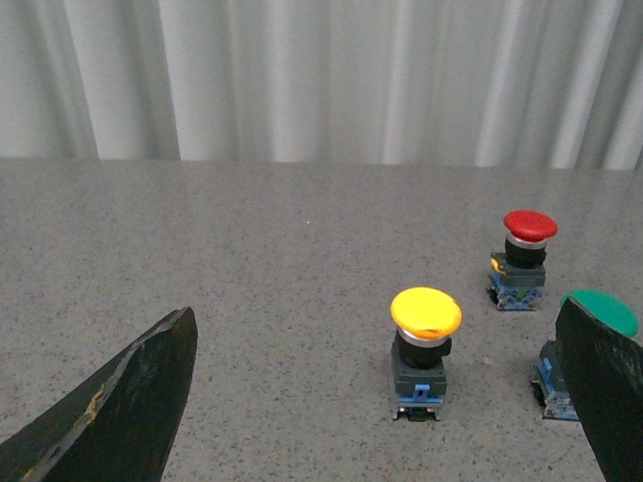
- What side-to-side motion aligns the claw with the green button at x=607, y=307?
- right 0.146 meters
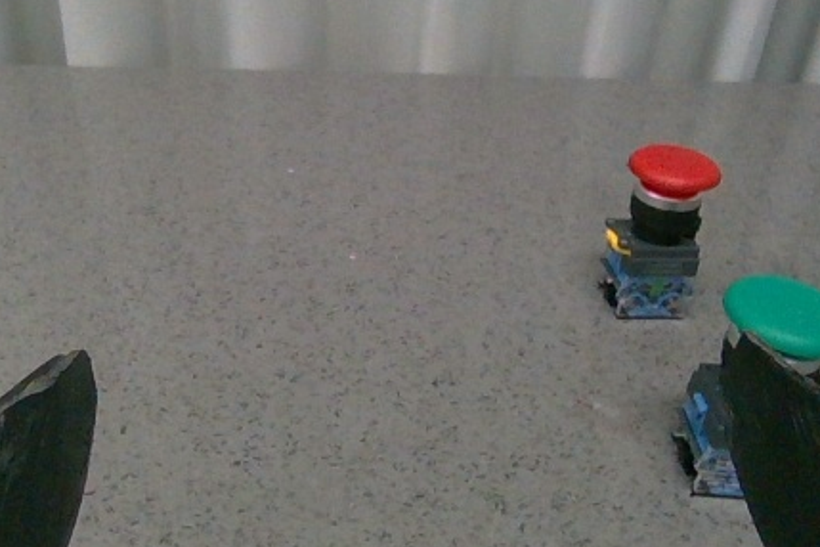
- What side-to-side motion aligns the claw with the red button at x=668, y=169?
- right 0.138 meters
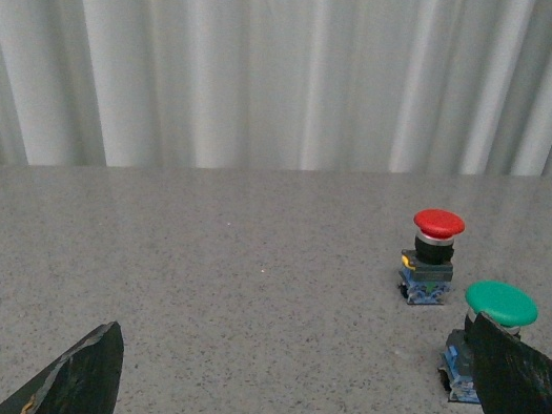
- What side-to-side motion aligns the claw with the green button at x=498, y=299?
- right 0.138 meters
